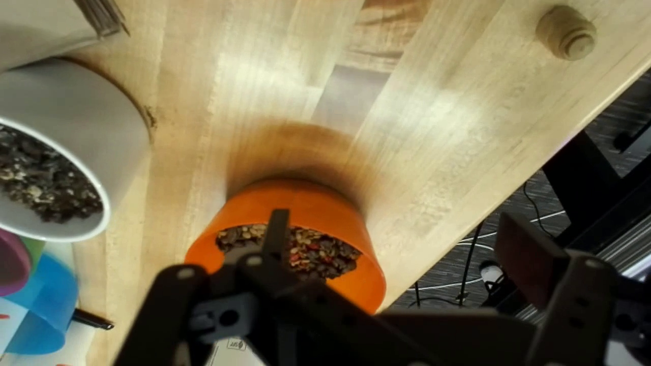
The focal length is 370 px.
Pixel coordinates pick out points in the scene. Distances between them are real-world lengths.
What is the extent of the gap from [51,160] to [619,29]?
27.4cm

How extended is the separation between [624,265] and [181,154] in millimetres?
321

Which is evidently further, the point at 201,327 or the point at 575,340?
the point at 201,327

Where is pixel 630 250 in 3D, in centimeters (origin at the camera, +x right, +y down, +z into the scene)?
(22.3, 4.9, 27.3)

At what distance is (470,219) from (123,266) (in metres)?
0.274

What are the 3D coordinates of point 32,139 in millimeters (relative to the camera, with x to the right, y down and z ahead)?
(-151, -23, 191)

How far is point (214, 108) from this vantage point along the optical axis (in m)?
0.199

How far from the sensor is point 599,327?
0.085 m

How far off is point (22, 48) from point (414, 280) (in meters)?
0.278

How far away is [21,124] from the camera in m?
0.158

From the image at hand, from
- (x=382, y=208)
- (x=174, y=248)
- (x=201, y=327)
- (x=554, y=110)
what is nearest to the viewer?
(x=201, y=327)

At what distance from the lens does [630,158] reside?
1.318 m

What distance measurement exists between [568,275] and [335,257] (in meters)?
0.154

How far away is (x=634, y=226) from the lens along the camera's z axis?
269 millimetres

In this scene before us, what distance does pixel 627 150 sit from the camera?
1283mm

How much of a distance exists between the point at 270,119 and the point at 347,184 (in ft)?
0.202

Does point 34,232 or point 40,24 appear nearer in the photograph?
point 40,24

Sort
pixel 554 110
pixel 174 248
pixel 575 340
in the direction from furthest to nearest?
pixel 174 248 → pixel 554 110 → pixel 575 340

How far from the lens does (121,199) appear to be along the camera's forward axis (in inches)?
7.57

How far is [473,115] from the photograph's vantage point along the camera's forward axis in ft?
0.621

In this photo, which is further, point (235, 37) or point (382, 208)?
point (382, 208)

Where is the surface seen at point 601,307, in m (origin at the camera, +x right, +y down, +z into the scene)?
(0.067, 0.030, 0.091)

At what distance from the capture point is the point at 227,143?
214 mm
